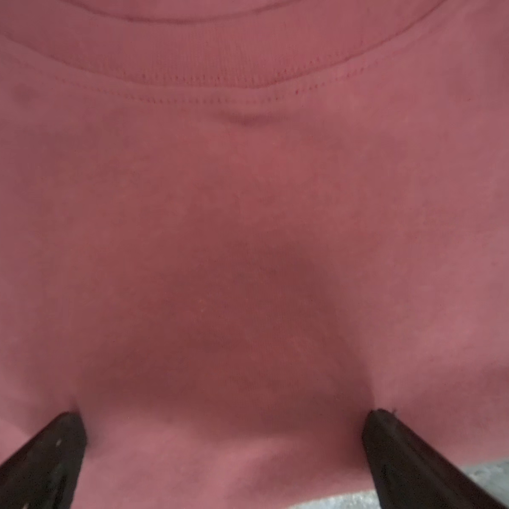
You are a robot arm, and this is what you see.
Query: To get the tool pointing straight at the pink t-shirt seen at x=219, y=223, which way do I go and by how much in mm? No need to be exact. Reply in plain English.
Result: Needs 3 mm to the left and 56 mm up to point at the pink t-shirt seen at x=219, y=223.
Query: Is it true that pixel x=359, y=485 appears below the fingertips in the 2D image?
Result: Yes.
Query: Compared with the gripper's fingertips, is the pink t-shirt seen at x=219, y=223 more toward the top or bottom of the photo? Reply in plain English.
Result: The pink t-shirt seen at x=219, y=223 is closer to the top edge than the gripper's fingertips.
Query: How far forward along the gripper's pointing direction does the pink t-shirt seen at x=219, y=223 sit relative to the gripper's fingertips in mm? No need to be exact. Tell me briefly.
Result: 28 mm in the pointing direction.
